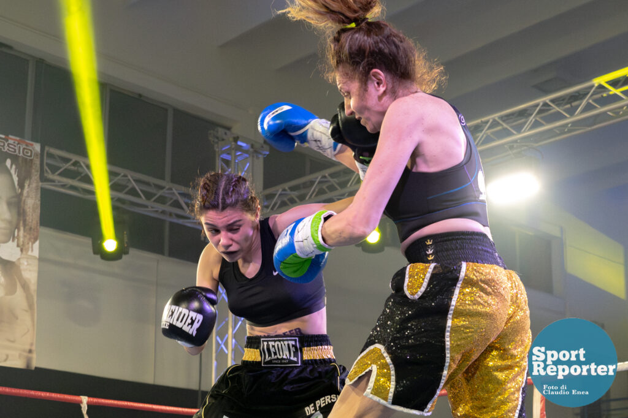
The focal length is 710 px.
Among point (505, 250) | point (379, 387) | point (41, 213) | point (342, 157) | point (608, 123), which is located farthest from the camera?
point (505, 250)

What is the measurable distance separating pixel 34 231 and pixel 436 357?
15.8 ft

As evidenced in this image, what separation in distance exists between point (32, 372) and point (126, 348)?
0.91 meters

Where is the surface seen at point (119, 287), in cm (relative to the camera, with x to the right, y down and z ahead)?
(-177, 71, 646)

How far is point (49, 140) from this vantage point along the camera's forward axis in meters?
6.04

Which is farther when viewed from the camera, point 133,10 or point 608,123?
point 133,10

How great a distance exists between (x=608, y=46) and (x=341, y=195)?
2.76 m

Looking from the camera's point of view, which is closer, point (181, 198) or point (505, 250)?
point (181, 198)

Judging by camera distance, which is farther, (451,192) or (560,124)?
(560,124)

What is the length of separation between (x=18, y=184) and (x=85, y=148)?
89 centimetres

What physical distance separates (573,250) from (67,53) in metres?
6.77

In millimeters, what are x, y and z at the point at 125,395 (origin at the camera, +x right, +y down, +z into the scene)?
(-1656, 1640, 6227)

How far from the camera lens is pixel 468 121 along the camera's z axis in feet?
23.3

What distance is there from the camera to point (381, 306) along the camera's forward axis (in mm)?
8273

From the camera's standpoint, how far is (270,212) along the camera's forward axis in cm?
668

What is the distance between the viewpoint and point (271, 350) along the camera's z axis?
6.73 feet

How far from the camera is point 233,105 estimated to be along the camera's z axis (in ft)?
23.6

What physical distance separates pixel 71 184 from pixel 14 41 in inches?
50.0

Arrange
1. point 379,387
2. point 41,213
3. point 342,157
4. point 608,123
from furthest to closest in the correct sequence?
point 41,213, point 608,123, point 342,157, point 379,387

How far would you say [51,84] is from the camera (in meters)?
6.13

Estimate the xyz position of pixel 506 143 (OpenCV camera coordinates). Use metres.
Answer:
(1.44, -0.49, 5.30)

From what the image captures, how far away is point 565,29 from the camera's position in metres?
6.25

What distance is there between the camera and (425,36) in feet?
21.6
